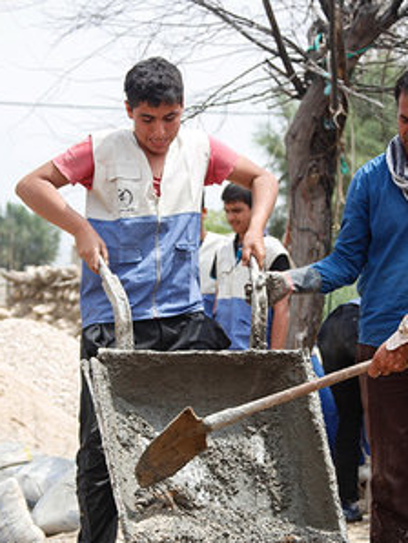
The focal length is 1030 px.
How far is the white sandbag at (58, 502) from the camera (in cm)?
599.2
